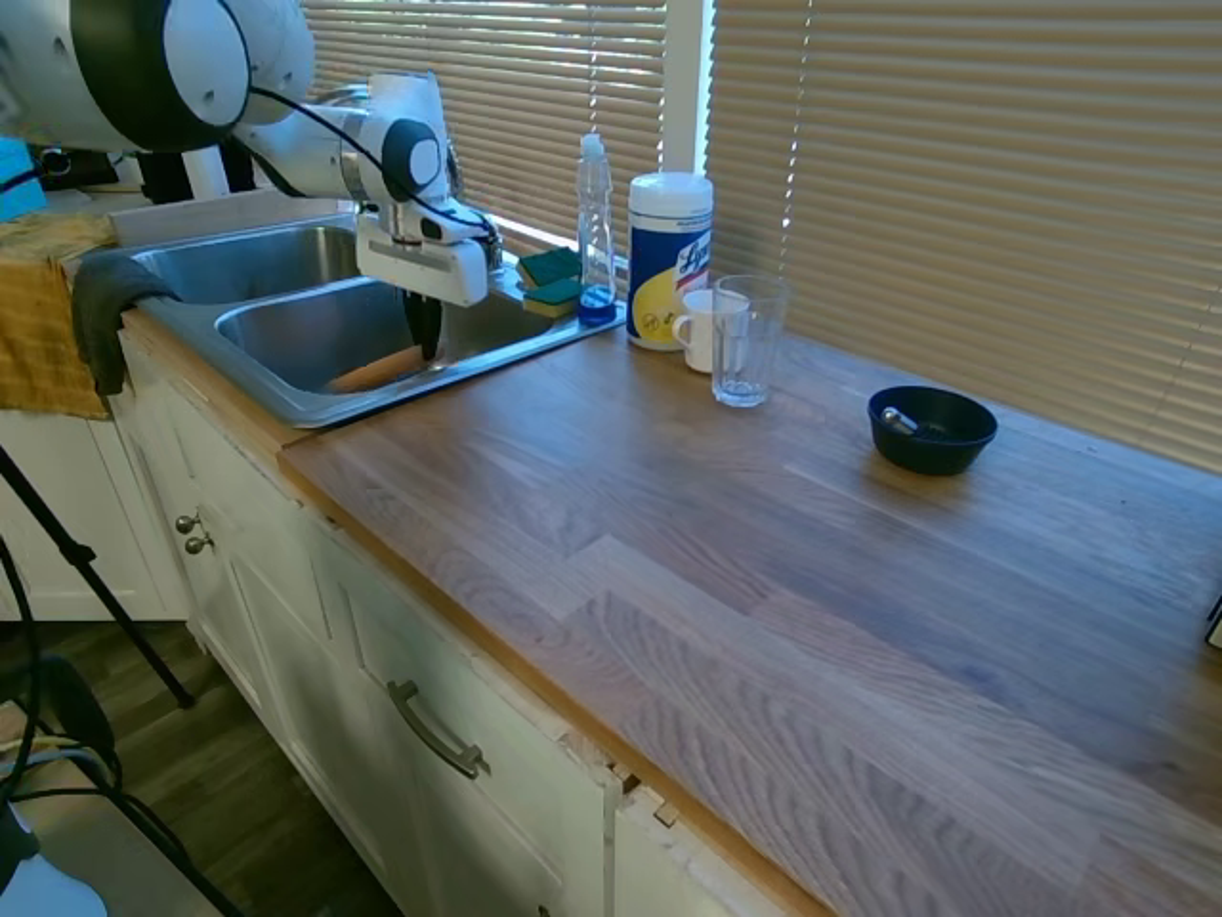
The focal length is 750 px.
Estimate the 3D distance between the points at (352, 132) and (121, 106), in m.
0.396
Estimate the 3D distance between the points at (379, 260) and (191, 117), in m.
0.571
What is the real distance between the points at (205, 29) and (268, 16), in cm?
15.0
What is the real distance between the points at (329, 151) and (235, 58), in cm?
37.1
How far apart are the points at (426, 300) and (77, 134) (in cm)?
54.4
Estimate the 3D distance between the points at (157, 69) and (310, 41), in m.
0.229
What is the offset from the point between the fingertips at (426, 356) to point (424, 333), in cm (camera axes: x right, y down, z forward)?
0.6, -2.6, -3.3
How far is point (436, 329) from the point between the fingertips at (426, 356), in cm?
4.4
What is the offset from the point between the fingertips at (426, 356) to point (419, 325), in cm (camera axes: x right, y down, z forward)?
-0.3, -3.7, -3.0
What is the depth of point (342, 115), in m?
0.777
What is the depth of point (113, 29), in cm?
38.0
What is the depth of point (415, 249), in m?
0.935
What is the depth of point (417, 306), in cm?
98.5
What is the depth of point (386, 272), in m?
0.978
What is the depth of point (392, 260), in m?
0.963
